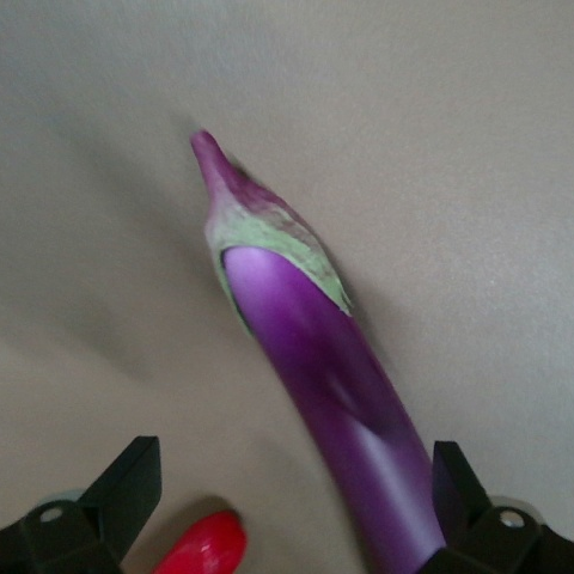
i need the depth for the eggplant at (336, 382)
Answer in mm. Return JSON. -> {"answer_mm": 176}
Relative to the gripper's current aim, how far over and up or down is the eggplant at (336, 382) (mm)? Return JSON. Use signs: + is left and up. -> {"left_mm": -14, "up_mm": 27}
